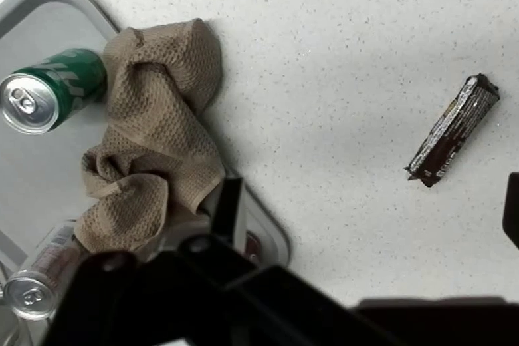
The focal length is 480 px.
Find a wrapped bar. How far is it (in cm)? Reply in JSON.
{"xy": [453, 131], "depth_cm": 48.1}
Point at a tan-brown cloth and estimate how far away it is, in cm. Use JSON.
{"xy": [156, 111], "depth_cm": 45.2}
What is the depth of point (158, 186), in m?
0.514
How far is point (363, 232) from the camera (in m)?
0.564
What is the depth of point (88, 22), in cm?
48.3
